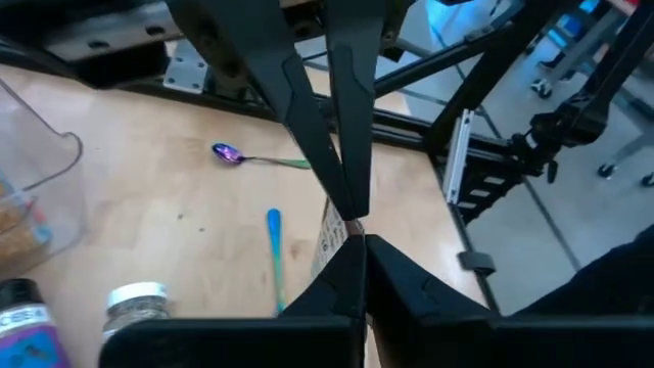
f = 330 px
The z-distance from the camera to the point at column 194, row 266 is 328 mm.
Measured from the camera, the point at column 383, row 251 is 90 mm away.
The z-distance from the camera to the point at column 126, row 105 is 427 mm.
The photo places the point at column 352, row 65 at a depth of 101 mm.
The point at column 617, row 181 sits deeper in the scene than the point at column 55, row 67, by 2823 mm.
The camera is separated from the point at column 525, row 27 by 427 mm.
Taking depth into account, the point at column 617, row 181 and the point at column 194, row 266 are 3778 mm apart.
